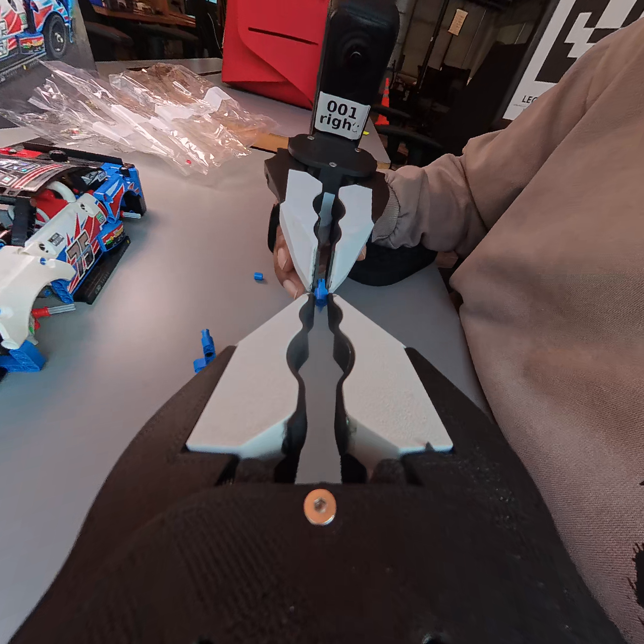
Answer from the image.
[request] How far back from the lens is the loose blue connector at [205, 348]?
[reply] About 0.184 m
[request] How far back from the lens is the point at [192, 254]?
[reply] About 0.294 m
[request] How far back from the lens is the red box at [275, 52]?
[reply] About 0.727 m
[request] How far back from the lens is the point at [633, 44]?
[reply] About 0.218 m
